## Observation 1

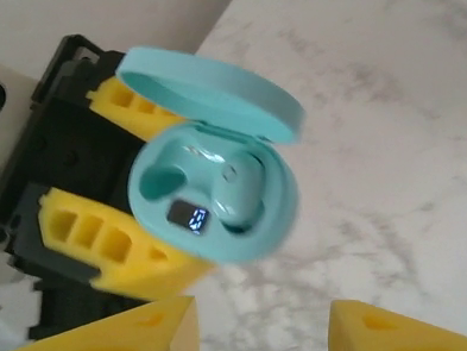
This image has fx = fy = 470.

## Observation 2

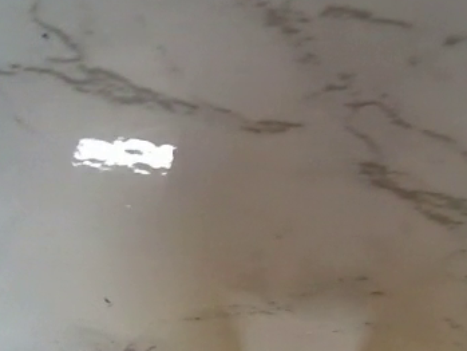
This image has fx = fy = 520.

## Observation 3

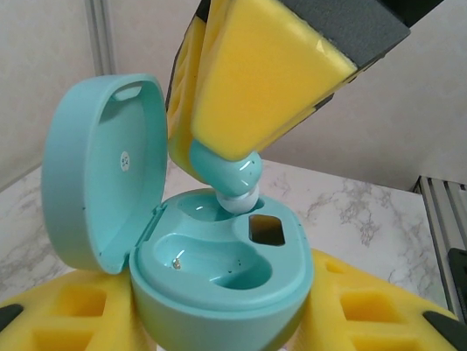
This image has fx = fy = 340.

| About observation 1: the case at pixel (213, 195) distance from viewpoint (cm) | 14.1 |
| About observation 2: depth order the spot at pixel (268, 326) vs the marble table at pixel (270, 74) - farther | spot at pixel (268, 326) |
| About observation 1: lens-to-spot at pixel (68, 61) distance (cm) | 19.4 |
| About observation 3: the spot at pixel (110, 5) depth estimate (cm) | 73.1 |
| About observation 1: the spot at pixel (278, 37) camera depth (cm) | 63.4 |
